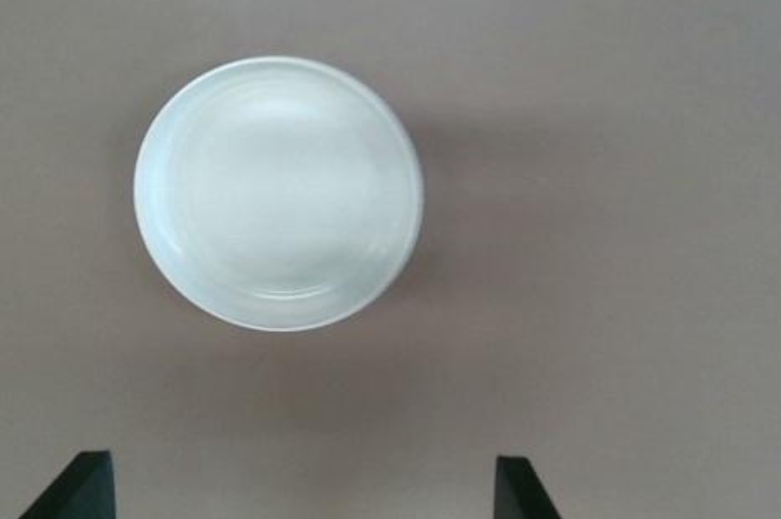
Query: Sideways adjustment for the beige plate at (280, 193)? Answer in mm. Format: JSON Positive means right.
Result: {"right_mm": -39}
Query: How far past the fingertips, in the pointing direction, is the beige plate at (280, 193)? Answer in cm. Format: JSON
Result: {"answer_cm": 31.8}
